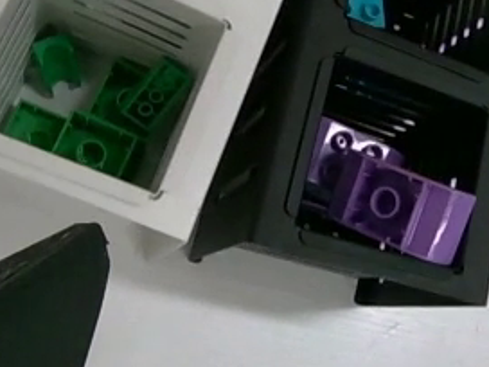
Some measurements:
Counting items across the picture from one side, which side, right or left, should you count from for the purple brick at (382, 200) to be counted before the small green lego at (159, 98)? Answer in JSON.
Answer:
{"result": "right"}
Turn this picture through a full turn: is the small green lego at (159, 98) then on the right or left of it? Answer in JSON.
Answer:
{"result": "left"}
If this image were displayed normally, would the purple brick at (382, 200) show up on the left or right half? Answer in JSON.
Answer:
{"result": "right"}
